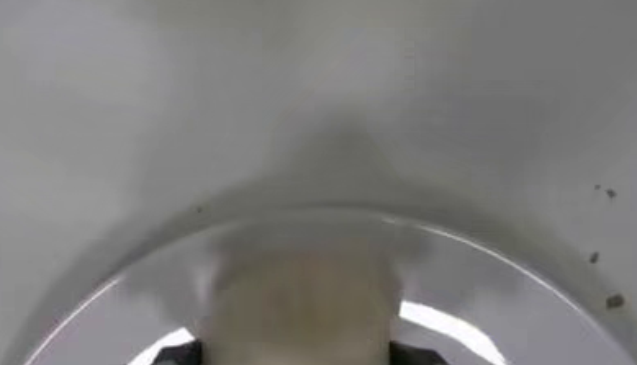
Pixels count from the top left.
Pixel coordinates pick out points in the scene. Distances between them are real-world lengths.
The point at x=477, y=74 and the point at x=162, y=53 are 5.9 inches apart.
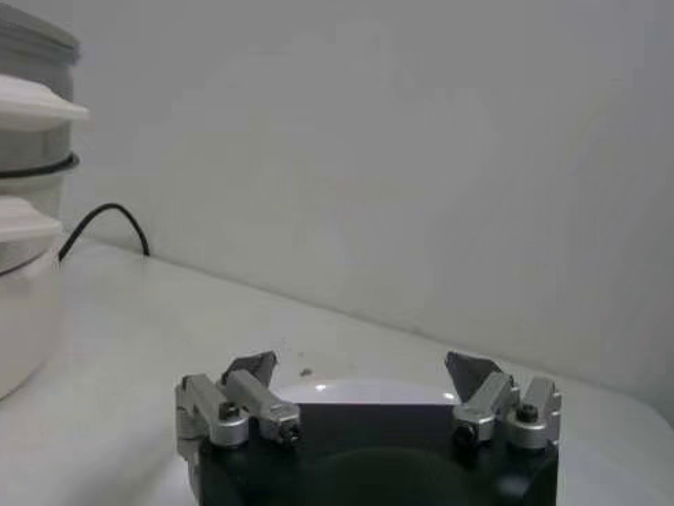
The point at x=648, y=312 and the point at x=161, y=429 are 18.4 inches apart.
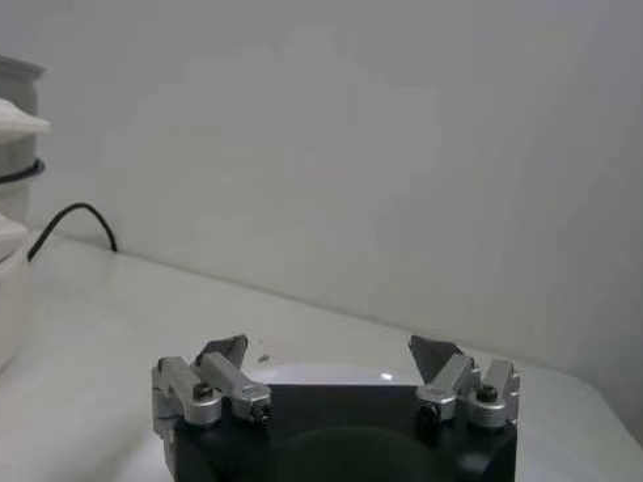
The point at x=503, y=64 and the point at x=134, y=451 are 18.6 inches apart.
